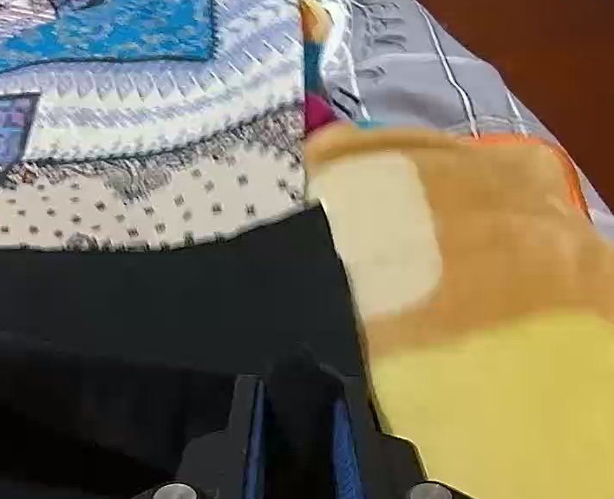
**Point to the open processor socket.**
I can't see the open processor socket here.

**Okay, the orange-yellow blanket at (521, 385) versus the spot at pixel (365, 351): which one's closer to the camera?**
The orange-yellow blanket at (521, 385).

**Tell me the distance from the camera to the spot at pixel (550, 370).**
18.0 cm.

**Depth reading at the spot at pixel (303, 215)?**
27.5 cm.

